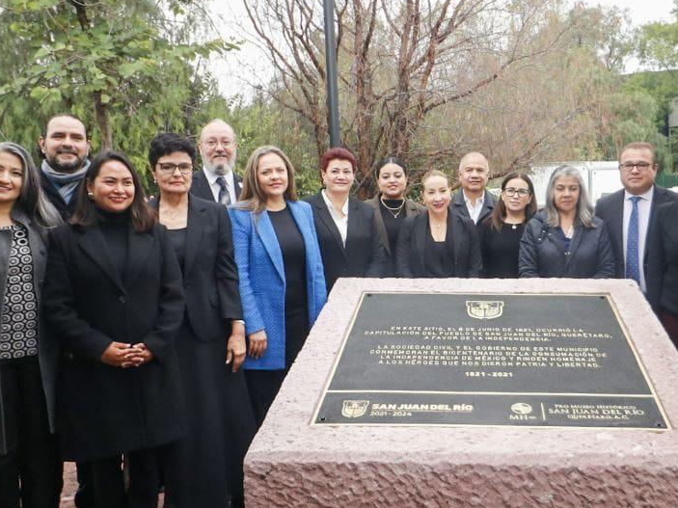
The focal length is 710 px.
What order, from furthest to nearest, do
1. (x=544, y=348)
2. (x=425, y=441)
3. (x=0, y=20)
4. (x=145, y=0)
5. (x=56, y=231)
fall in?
(x=0, y=20)
(x=145, y=0)
(x=56, y=231)
(x=544, y=348)
(x=425, y=441)

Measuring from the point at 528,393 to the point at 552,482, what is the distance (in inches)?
15.0

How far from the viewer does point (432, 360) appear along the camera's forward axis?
2.64 meters

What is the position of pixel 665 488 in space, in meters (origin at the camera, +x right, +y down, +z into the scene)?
(0.94, 0.68, 1.98)

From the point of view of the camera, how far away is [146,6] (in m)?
8.66

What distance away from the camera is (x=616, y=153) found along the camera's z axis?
26.6m

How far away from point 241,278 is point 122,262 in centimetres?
73

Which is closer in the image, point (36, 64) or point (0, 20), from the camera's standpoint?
point (36, 64)

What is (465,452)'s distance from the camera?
210 centimetres

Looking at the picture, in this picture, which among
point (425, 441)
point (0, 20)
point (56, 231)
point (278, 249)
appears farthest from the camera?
point (0, 20)

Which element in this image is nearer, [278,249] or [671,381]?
[671,381]

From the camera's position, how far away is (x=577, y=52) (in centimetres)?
1463

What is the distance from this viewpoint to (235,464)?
4050 mm

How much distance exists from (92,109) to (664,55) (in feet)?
123

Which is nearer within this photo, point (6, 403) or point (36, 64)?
point (6, 403)

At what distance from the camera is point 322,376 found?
2.59 metres

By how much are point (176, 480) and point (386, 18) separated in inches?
259

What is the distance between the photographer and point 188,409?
3763mm

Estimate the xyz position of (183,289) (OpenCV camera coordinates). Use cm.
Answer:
(-73, 17, 359)

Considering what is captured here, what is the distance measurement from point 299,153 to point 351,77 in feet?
5.99

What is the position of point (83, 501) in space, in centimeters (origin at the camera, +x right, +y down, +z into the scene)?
(-138, 135, 421)

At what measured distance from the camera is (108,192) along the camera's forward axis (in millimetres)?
3363

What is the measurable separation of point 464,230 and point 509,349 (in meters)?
1.97
